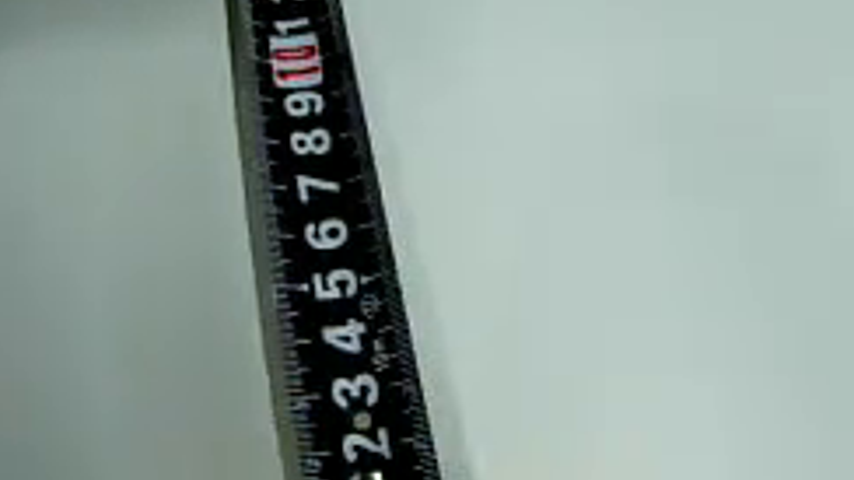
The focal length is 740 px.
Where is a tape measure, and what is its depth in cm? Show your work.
Position in the image: (337, 341)
Opposite edges: (254, 237), (384, 209)
Apparent size = sqrt((384 - 254)^2 + (237 - 209)^2) = 133 px
Physical size ≈ 2.3 cm
Depth = focal length * physical size / apparent size = 740 * 2.3 / 133 = 12.8 cm
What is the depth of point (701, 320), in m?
0.140
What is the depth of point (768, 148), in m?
0.157
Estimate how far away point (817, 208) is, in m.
0.150
